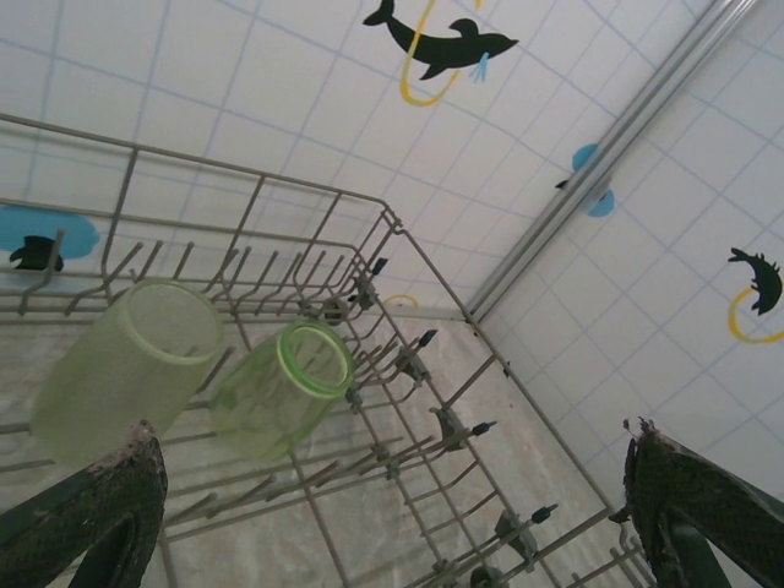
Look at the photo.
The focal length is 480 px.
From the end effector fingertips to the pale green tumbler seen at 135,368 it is 20 cm.
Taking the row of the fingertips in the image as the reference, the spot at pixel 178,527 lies below it.
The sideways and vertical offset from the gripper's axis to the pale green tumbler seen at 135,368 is 13 cm left and 7 cm down.
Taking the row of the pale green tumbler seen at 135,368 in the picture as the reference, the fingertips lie below it.
